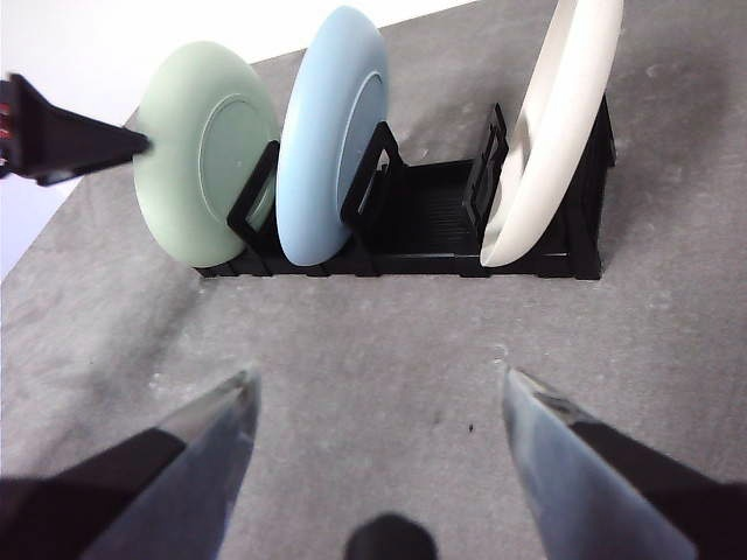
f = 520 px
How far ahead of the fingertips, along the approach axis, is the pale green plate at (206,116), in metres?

0.323 metres.

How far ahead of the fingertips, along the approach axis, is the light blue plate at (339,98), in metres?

0.238 metres.

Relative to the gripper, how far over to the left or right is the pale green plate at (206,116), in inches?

5.5 inches left.

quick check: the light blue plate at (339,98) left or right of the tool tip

Left.

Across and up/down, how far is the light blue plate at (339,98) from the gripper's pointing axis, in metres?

0.027 metres left / 0.058 metres up.

